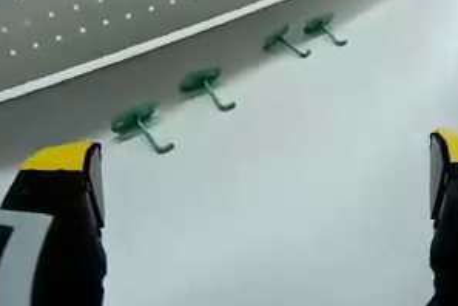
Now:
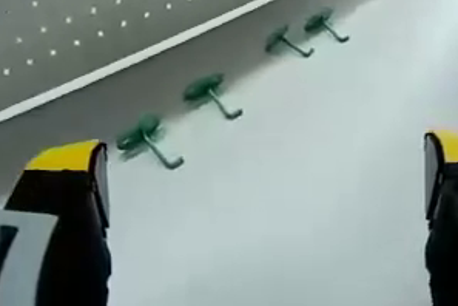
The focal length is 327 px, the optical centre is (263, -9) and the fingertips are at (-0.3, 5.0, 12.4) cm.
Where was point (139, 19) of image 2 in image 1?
[143, 12]
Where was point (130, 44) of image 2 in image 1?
[133, 35]
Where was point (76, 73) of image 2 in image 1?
[79, 60]
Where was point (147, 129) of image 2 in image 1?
[141, 115]
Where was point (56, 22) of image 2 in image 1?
[63, 8]
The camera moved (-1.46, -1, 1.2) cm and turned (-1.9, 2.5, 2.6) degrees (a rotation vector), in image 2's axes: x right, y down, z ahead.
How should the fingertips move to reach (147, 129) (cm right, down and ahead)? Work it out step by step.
In image 1: (141, 115)
Lens distortion: noticeable, but triangulation still works here
Corrected for the turn = (141, 115) rotated by (1.9, -2.5, -2.6) degrees = (132, 110)
Disparity in y = 110 − 129 = -19 px
Pixels from centre = 110 − (-9) = 119 px
Depth = (focal length × move down − pixels from centre × move ahead) ÷ disparity = (327 × (-1) − 119 × 1.2) ÷ (-19) = (-327 − 142.8) ÷ (-19) = -469.8 ÷ (-19) = 24.7 cm
Right of the camera ≈ -9.8 cm
Down from the camera ≈ 11.7 cm
From the fingertips = (right, down, depth) − fingertips = (-9.8, 11.7, 24.7) − (-0.3, 5.0, 12.4) = (-9.5, 6.7, 12.3) cm
Between the fingers? no
